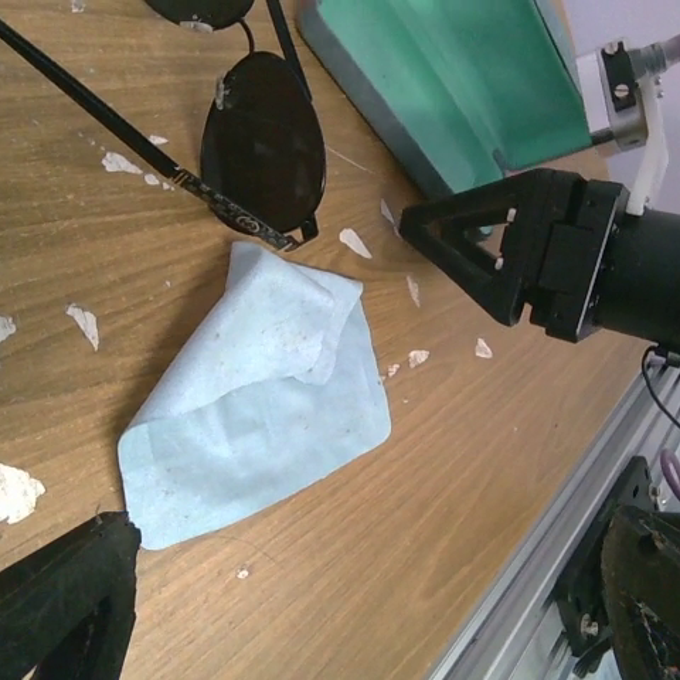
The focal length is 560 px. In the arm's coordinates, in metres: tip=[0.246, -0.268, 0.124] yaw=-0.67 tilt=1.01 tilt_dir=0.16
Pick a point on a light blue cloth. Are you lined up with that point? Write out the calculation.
Light blue cloth: pixel (272, 397)
Spot straight below the gripper: (101, 518)
Offset right in the image ~ 0.063 m
Offset up in the image ~ 0.044 m
Image right, in the arm's axes = (cos(yaw), sin(yaw)) = (cos(-0.67), sin(-0.67)) = (0.784, -0.621)
Image up, in the arm's axes = (-sin(yaw), cos(yaw)) = (0.621, 0.784)
Move = offset right * image right + offset up * image up = 0.063 * (0.784, -0.621) + 0.044 * (0.621, 0.784) = (0.077, -0.005) m
New position = tip + move = (0.246, -0.268) + (0.077, -0.005) = (0.323, -0.273) m
Distance to move = sqrt(0.077**2 + (-0.005)**2) = 0.077 m
Lined up (within 0.02 m)? 0.077 >= 0.02, so no
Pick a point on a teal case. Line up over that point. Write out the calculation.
Teal case: pixel (463, 84)
Spot straight below the gripper: (101, 518)
Offset right in the image ~ 0.166 m
Offset up in the image ~ 0.230 m
Image right, in the arm's axes = (cos(yaw), sin(yaw)) = (cos(-0.67), sin(-0.67)) = (0.784, -0.621)
Image up, in the arm's axes = (-sin(yaw), cos(yaw)) = (0.621, 0.784)
Move = offset right * image right + offset up * image up = 0.166 * (0.784, -0.621) + 0.230 * (0.621, 0.784) = (0.273, 0.077) m
New position = tip + move = (0.246, -0.268) + (0.273, 0.077) = (0.519, -0.191) m
Distance to move = sqrt(0.273**2 + 0.077**2) = 0.284 m
Lined up to begin with (within 0.02 m)? 0.284 >= 0.02, so no
